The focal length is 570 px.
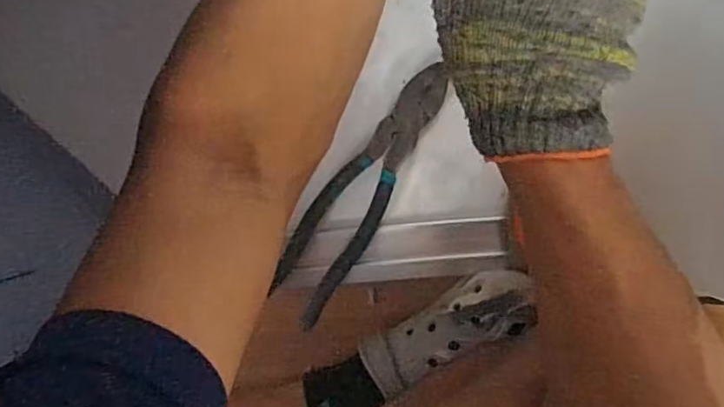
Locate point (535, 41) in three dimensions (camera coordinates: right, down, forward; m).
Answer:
(0.076, -0.071, 0.249)

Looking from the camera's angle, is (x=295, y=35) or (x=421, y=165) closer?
(x=295, y=35)

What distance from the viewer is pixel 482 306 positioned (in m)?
0.455

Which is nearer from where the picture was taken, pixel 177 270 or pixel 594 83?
pixel 177 270

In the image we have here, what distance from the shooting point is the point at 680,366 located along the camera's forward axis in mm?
258

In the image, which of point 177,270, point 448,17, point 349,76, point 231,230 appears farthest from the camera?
point 349,76

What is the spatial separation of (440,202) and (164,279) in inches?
12.17

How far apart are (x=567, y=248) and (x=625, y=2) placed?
0.116 m

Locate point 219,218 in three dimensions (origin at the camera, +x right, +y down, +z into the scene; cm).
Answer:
(-6.1, 0.6, 24.1)

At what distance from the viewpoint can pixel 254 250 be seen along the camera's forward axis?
0.805 feet

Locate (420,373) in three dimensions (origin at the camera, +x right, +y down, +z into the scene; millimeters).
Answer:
(48, 140, 470)

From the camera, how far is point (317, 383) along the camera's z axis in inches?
19.85

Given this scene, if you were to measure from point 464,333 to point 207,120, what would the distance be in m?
0.293

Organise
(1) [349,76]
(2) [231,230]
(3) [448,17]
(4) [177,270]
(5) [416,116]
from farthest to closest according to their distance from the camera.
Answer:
(5) [416,116]
(1) [349,76]
(3) [448,17]
(2) [231,230]
(4) [177,270]

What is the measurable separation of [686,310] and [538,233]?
74mm

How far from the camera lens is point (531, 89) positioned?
263 mm

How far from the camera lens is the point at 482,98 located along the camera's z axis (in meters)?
0.274

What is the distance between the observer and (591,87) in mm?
274

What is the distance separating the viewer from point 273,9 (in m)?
0.258

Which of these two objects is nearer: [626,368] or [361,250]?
[626,368]

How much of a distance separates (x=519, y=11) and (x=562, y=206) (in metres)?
0.096

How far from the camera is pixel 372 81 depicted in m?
0.469

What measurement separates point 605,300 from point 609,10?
5.25 inches
